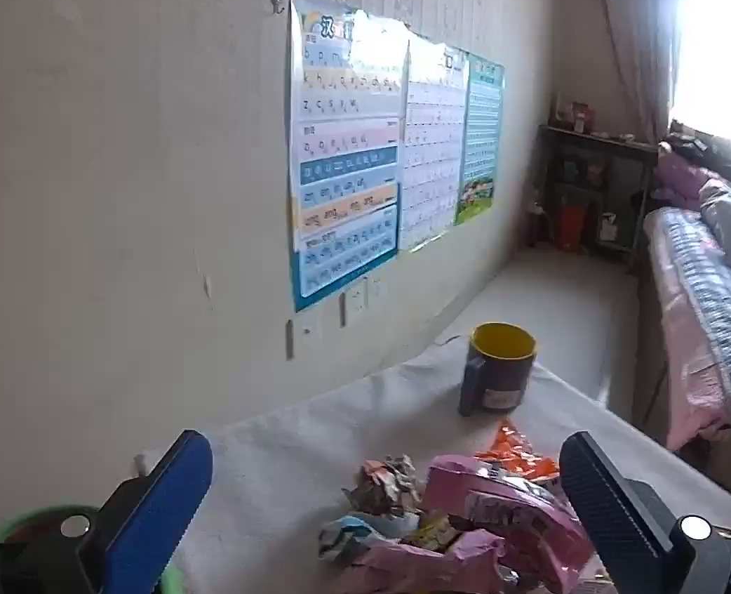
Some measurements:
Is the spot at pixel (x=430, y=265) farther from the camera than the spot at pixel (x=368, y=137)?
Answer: yes
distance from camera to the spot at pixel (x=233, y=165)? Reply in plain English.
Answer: The spot at pixel (x=233, y=165) sits about 60.4 centimeters away.
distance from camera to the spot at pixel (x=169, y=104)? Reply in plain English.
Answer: Roughly 47.9 centimeters.
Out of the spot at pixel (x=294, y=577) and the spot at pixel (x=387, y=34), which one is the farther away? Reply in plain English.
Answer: The spot at pixel (x=387, y=34) is the more distant one.
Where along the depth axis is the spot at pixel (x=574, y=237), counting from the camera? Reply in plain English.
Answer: It's about 230.3 centimeters away.
